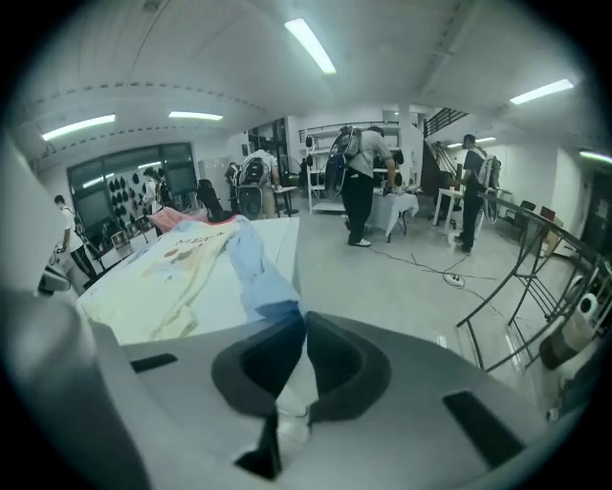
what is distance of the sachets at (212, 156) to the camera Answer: Not in the image
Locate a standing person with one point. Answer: (362, 182)
